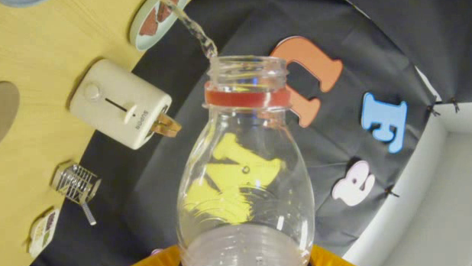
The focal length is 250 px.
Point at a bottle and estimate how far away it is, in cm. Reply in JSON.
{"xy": [246, 202], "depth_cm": 8.8}
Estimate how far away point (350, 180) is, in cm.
113.2
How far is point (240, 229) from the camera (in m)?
0.088
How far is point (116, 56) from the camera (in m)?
0.472
